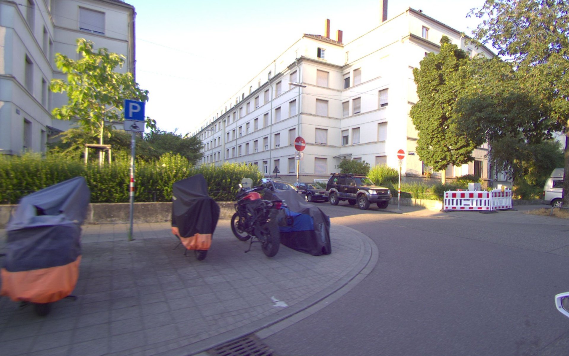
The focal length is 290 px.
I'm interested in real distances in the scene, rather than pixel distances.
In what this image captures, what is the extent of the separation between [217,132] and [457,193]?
51.7 m

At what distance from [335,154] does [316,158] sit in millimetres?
2367

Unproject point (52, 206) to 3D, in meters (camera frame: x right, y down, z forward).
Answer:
(-2.97, 0.32, 3.70)

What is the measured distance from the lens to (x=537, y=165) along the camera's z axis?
2495 centimetres

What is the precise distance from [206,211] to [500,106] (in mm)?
15547

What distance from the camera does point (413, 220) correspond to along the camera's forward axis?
1090 cm

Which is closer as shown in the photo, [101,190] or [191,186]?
[191,186]

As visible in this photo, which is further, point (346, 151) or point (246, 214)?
point (346, 151)

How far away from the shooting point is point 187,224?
16.3ft

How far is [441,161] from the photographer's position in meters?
20.4

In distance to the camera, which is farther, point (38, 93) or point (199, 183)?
point (38, 93)

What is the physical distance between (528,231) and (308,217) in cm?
784

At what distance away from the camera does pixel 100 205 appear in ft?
26.6

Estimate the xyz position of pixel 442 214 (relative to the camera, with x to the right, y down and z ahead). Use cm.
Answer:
(773, 163, 1445)

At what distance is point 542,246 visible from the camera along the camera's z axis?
6931 mm

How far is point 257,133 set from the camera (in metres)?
40.6

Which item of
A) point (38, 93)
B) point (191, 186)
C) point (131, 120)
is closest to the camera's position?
point (191, 186)

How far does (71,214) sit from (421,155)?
70.6 feet

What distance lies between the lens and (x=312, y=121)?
3097 centimetres

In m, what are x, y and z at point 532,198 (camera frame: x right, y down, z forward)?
(18.99, 1.37, 22.49)

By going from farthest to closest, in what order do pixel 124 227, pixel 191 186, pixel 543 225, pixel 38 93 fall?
pixel 38 93, pixel 543 225, pixel 124 227, pixel 191 186

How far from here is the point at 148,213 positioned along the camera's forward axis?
873 cm

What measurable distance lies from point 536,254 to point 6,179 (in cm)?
1245
